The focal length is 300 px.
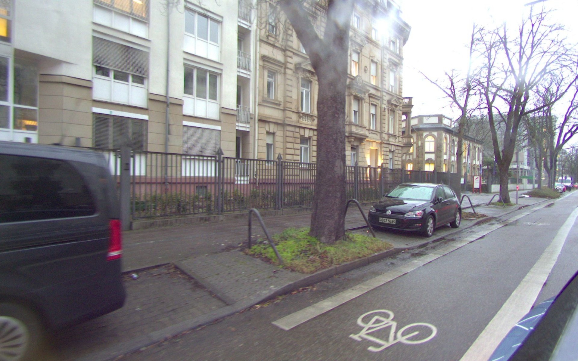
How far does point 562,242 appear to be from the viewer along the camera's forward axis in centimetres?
730

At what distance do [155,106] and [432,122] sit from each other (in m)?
35.8

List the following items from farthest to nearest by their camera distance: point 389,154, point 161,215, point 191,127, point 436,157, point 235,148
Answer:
1. point 436,157
2. point 389,154
3. point 235,148
4. point 191,127
5. point 161,215

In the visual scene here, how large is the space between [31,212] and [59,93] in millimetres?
11498

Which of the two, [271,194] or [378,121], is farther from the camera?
[378,121]

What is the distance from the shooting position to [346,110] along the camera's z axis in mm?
6119

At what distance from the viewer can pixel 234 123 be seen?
16.6 m

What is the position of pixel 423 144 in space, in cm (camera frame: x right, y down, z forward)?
(1811, -406, 3916)

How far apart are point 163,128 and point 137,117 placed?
1.16m

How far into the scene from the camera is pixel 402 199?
28.0 ft

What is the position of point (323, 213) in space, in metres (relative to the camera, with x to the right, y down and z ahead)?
(0.77, 0.72, 6.07)

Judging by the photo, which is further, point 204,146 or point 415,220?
point 204,146

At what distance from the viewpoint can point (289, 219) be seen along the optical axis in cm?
977

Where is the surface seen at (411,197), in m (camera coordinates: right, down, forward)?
(3.75, 0.60, 8.90)

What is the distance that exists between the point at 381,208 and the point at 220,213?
4.95m

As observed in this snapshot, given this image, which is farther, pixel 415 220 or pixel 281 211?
pixel 281 211

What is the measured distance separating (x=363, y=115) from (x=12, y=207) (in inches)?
987

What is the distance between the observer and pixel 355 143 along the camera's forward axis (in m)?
24.9

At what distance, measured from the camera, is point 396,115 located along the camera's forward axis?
29551mm

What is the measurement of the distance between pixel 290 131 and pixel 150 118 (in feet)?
28.6

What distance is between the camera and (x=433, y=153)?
3898cm

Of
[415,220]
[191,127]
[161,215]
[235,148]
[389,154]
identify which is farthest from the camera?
[389,154]

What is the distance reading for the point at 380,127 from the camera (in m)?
27.6
